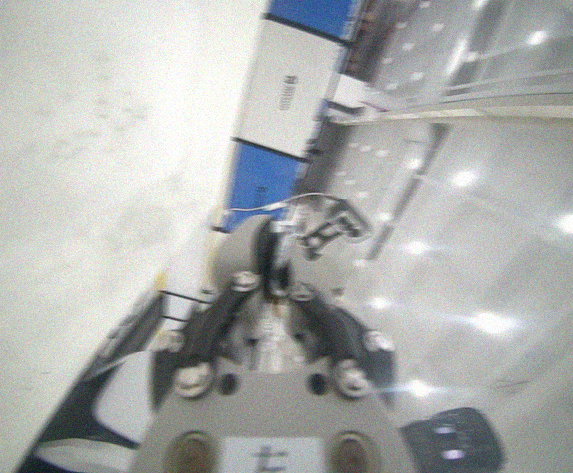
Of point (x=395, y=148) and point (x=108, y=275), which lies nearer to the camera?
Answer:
point (x=108, y=275)
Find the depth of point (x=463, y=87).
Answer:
about 4.59m
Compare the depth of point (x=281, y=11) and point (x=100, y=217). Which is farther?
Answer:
point (x=281, y=11)
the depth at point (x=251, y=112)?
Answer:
about 2.85m
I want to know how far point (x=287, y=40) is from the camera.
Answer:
about 2.44m
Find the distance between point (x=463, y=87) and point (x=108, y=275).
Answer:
about 7.18m
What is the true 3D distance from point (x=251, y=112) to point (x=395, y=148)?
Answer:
about 5.76m
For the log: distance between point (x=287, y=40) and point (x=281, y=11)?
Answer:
about 0.30m
